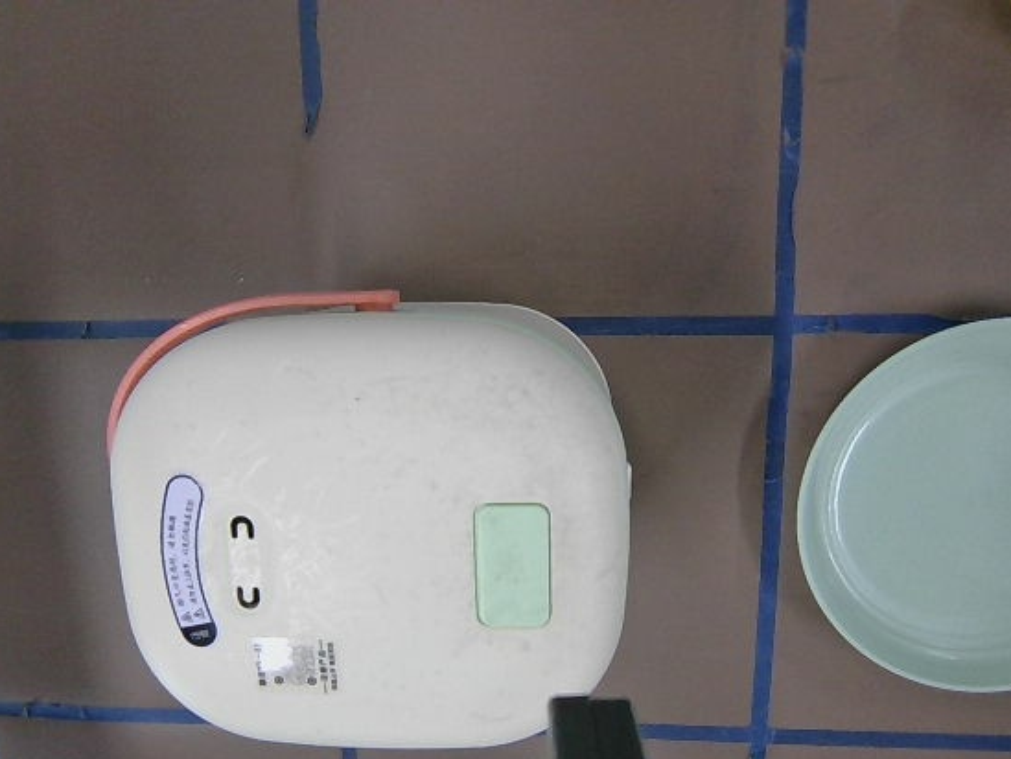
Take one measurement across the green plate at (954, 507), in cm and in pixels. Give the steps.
Physical size ≈ 19.6 cm
Edge pixels: (954, 328), (954, 688)
Size in the image = 688 - 328 = 360 px
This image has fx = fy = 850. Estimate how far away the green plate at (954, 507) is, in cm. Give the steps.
Depth = focal length * physical size / size in the image = 850 * 19.6 / 360 = 46.3 cm
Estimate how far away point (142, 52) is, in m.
0.442
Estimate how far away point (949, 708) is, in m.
0.487
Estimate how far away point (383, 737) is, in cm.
31.7
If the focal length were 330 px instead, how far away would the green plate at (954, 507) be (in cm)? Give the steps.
Depth = focal length * physical size / size in the image = 330 * 19.6 / 360 = 18.0 cm
